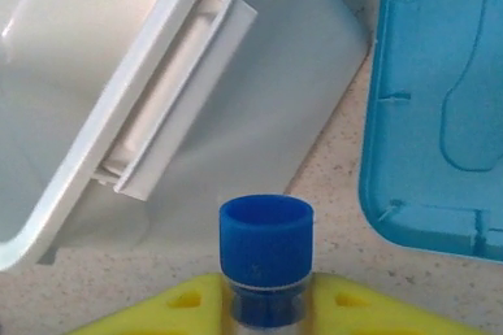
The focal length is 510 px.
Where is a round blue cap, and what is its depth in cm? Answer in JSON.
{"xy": [264, 229], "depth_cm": 7.8}
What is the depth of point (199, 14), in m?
0.224
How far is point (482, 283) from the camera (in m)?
0.260
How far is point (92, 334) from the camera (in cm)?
6.8
